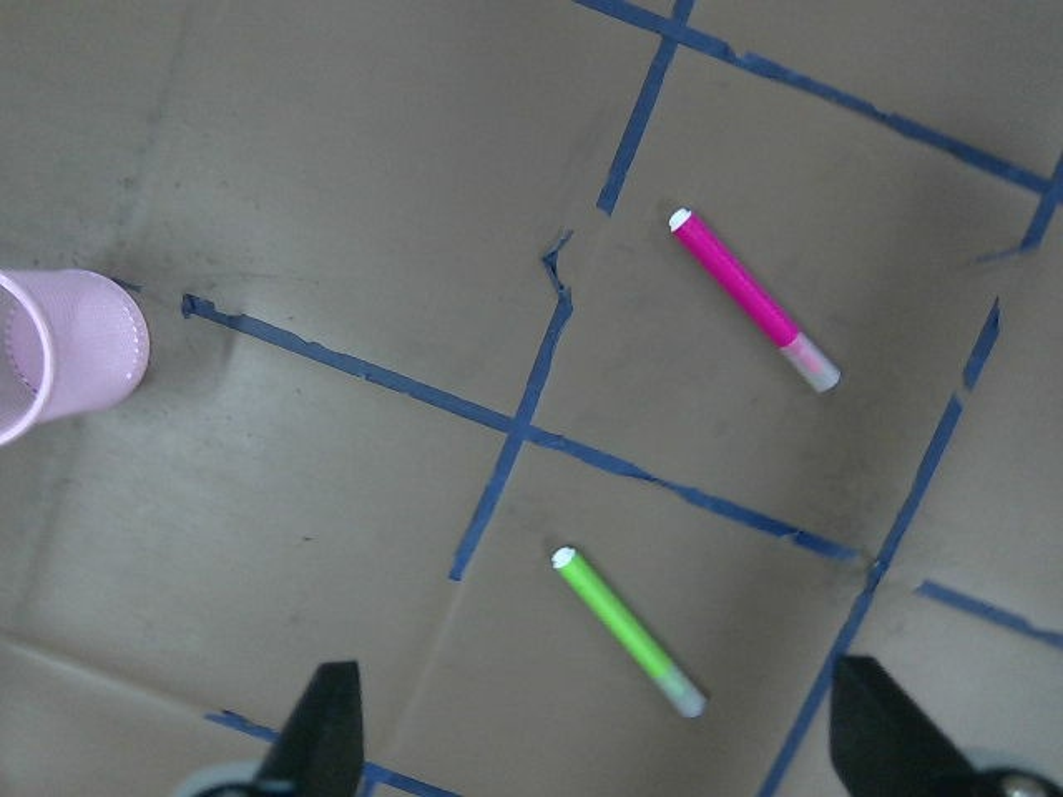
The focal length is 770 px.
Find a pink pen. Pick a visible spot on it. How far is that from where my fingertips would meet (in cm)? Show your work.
Where the fingertips would meet: pixel (592, 682), depth: about 16.0 cm
Pink pen: pixel (691, 231), depth: about 43.0 cm
Ahead = object depth - fingertip depth = 43.0 - 16.0 = 27.0 cm
Right of the fingertips: about 7.4 cm
Down from the fingertips: about -15.1 cm
Straight-line distance = sqrt(ahead^2 + right^2 + down^2) = sqrt(27.0^2 + 7.4^2 + (-15.1)^2) = 31.8 cm
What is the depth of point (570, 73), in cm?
42.8
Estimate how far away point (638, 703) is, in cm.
48.1
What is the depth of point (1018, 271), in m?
0.445
